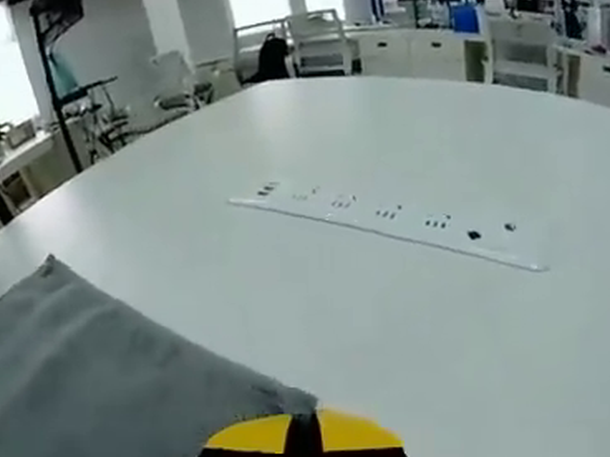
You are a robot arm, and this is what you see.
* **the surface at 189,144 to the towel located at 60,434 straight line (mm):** 504
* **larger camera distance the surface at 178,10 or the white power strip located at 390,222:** surface at 178,10
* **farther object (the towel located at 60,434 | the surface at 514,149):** surface at 514,149
